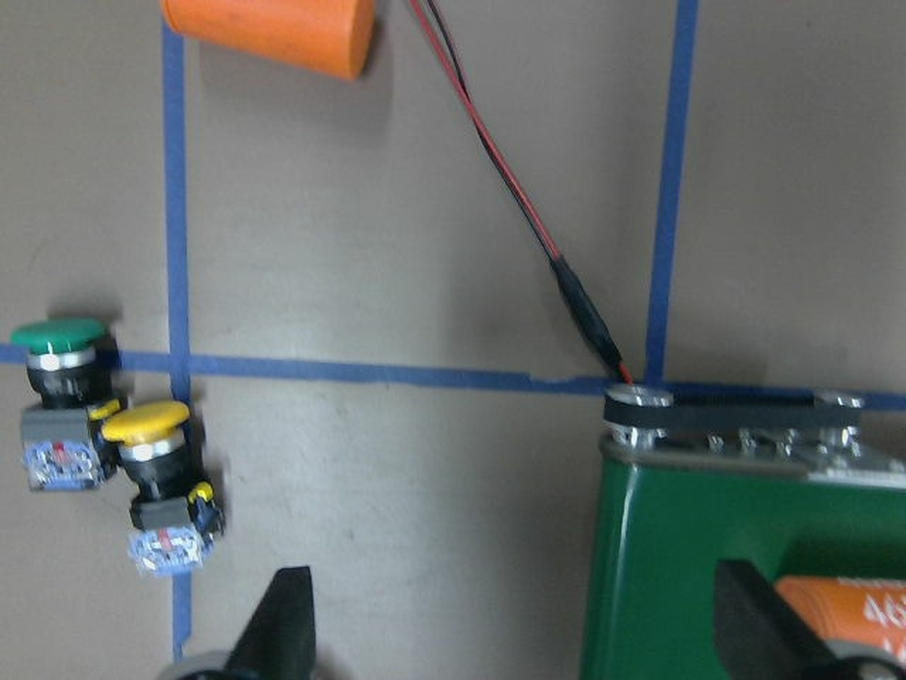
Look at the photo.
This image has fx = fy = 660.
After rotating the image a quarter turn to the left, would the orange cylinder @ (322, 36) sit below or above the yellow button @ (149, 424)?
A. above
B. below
A.
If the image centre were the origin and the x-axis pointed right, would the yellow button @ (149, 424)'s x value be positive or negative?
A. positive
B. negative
B.
